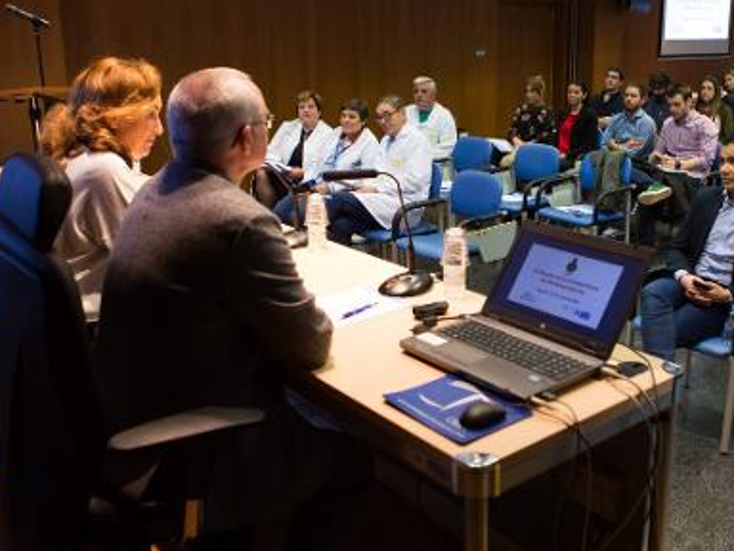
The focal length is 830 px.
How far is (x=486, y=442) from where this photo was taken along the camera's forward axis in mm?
1414

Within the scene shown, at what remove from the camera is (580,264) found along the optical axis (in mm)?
1754

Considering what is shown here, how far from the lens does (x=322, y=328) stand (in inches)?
65.3

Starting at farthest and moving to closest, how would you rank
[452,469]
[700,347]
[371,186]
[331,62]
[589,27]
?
[589,27], [331,62], [371,186], [700,347], [452,469]

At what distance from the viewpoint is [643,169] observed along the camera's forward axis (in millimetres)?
5963

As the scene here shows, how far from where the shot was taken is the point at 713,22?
11313 mm

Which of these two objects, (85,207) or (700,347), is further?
(700,347)

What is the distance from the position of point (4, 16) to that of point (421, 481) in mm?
4989

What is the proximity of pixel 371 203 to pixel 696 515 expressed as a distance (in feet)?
8.81

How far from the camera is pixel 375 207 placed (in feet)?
15.6

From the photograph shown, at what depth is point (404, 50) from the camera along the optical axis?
8.15 meters

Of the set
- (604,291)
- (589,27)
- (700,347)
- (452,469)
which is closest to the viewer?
(452,469)

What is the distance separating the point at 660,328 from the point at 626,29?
788 cm

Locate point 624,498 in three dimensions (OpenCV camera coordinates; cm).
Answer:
(57, 49, 179)

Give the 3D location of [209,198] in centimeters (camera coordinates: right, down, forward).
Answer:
(-29, -14, 158)

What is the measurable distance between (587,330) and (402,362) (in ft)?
1.29

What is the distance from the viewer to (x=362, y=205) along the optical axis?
4759mm

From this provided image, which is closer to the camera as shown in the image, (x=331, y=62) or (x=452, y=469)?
(x=452, y=469)

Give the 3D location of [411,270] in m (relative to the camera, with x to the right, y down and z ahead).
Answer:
(0.13, -0.01, 2.44)

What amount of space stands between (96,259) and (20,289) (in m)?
0.85

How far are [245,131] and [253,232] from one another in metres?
0.26

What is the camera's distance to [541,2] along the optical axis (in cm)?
928

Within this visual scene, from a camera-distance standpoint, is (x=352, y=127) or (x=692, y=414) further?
(x=352, y=127)
